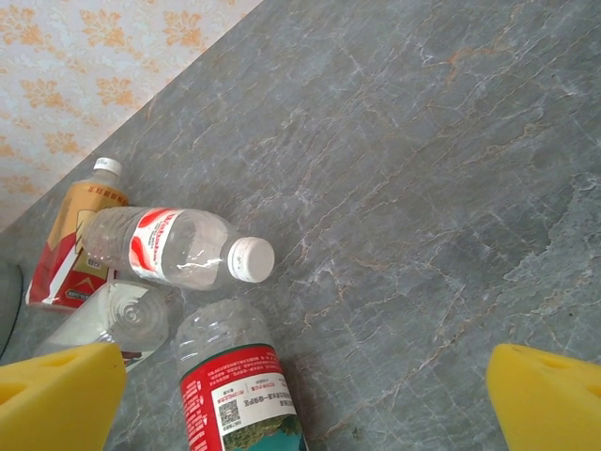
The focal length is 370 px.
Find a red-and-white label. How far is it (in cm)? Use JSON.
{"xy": [153, 244], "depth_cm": 28.5}
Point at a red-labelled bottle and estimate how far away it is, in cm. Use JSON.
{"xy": [239, 395], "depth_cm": 20.2}
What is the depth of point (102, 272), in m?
0.399
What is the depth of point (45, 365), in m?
0.077
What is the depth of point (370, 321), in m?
0.230
